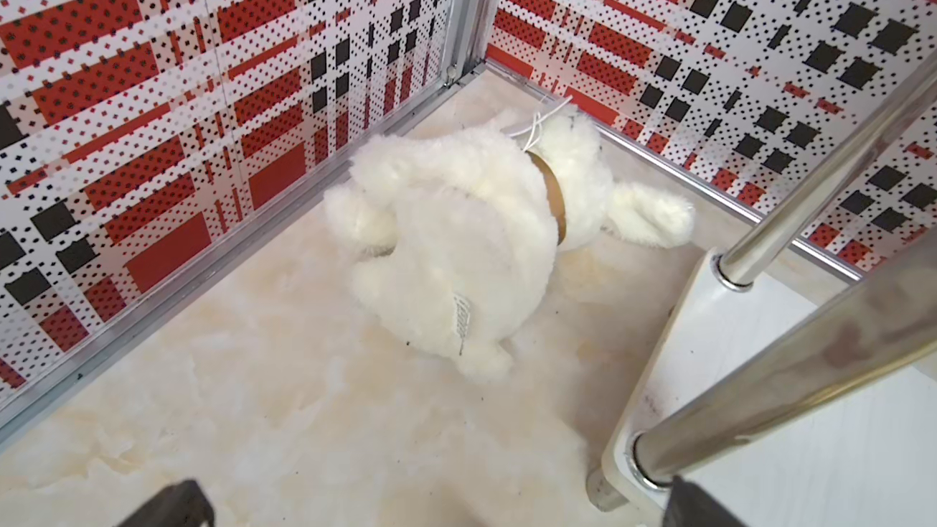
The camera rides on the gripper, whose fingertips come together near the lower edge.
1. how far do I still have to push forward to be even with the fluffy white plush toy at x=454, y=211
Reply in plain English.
7.6 inches from the fingertips.
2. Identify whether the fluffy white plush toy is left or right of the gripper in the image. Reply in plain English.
Right, as far as I can tell.
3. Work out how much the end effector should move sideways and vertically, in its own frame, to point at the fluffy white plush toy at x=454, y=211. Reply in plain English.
Shift 0.7 inches right and 1.1 inches down.
